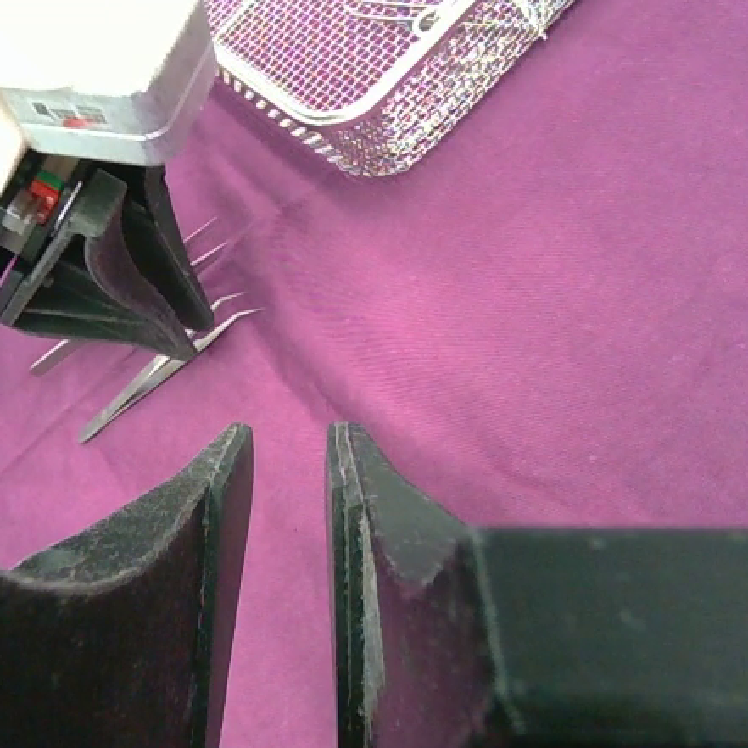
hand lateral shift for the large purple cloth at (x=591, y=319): right: 0.117 m
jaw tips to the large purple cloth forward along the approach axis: 0.099 m
